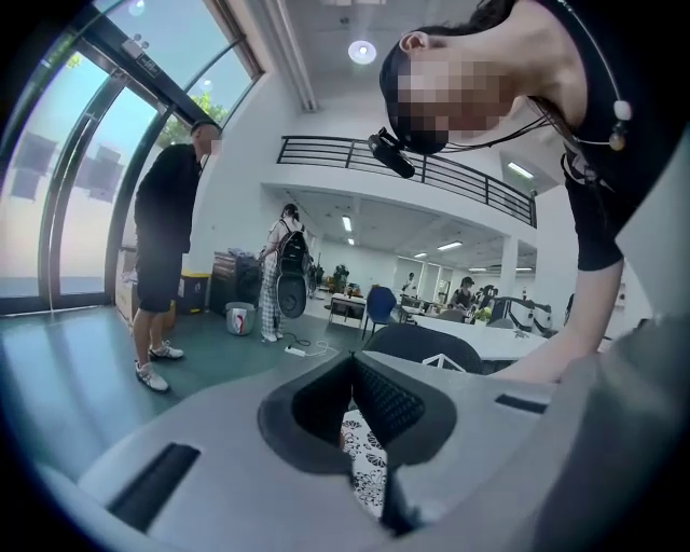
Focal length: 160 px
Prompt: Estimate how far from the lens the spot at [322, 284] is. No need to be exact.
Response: ~6.0 metres.

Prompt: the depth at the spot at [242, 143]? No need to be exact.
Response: ~2.0 metres.

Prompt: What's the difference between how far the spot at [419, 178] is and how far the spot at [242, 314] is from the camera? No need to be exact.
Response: ~1.3 metres.

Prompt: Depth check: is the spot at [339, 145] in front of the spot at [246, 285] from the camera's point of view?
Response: Nope.

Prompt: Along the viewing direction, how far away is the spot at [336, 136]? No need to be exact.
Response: ~2.9 metres.

